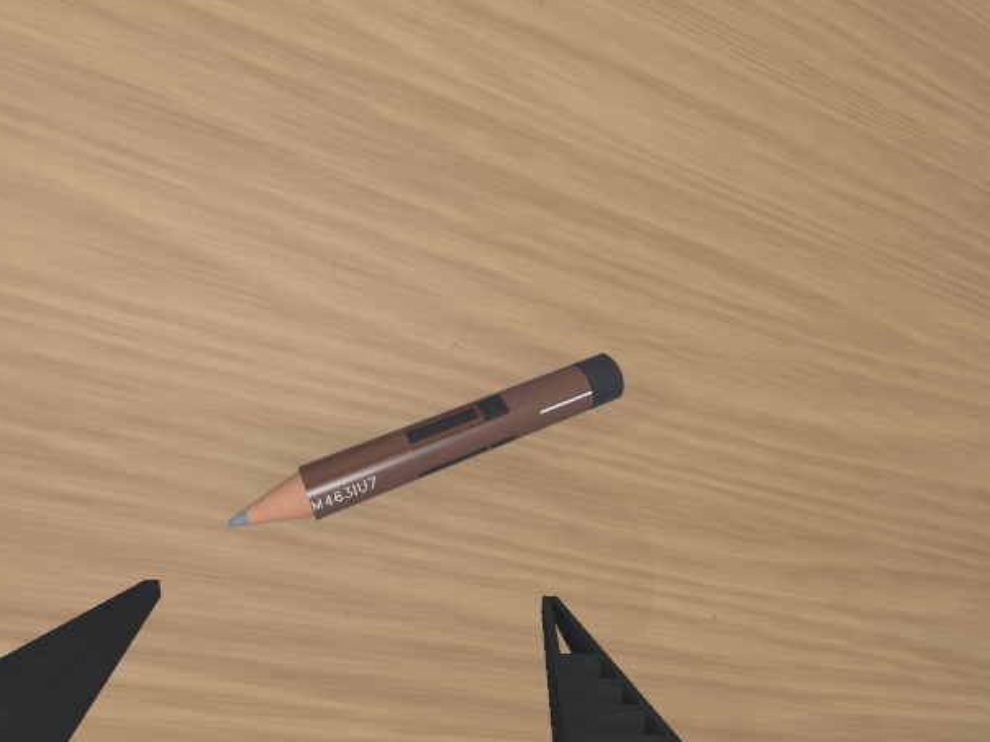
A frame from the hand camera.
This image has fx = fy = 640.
Is the marker beyond where the jaws end up after a 3.5 centimetres advance along their pointing direction? Return JSON. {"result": true}
How far off is pixel 217,136 from the fingertips in each gripper direction in cm? Return JSON. Use signs: + is left and down and forward. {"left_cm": 4.9, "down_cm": -9.8, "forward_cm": 7.4}
How much should the claw move across and up or down to aim at the marker in cm? Return JSON. Positive means left and down. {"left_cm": -1.5, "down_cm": -1.2}
my fingertips and pixel 148,251, less than 7 centimetres apart? Return JSON. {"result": false}
how far forward along the tool axis is pixel 363,315 relative to the finger tips
(Unit: cm) Return JSON. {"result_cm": 7.2}
